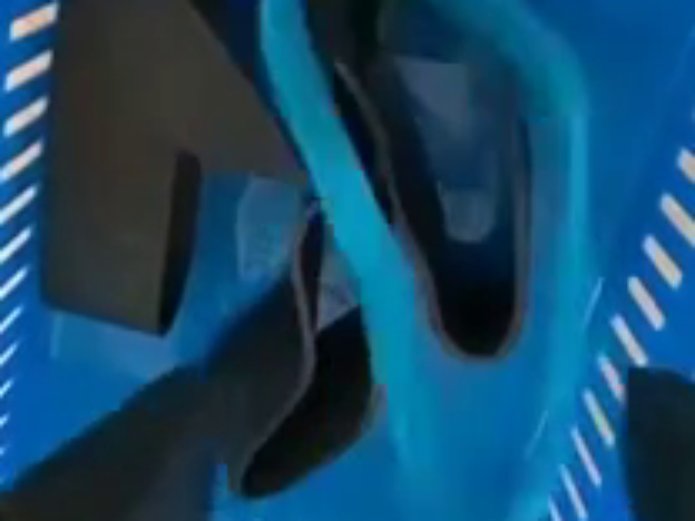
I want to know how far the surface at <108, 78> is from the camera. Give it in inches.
The camera is 5.7 inches from the surface at <108, 78>.
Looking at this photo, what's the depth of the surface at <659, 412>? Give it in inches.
Its depth is about 3.9 inches.
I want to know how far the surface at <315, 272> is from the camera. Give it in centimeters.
Maybe 15.9 centimeters.
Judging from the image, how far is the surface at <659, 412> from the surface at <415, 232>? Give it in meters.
Around 0.060 meters.
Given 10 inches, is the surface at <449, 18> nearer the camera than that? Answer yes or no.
yes
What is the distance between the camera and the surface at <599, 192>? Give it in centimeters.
I'd estimate 16.4 centimeters.
